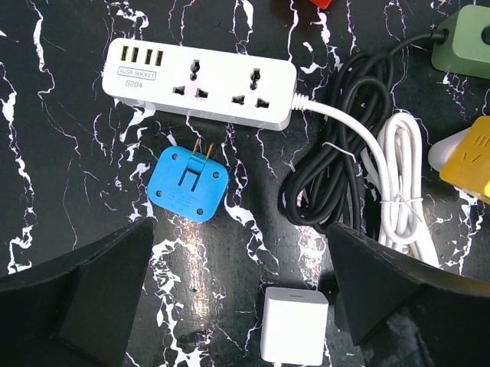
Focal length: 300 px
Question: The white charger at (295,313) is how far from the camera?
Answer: Close to 0.255 m.

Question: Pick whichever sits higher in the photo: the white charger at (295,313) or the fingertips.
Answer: In the photo, the fingertips appear higher than the white charger at (295,313).

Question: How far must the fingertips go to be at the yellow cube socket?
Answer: About 0.186 m straight-line.

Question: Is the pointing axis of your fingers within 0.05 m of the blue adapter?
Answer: No.

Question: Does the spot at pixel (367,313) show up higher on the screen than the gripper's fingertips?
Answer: No.

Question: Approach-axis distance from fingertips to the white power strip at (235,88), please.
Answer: Around 0.126 m to go.

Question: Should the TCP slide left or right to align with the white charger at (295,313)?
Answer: I'd say right.

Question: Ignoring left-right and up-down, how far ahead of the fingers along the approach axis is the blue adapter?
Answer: Approximately 0.092 m.

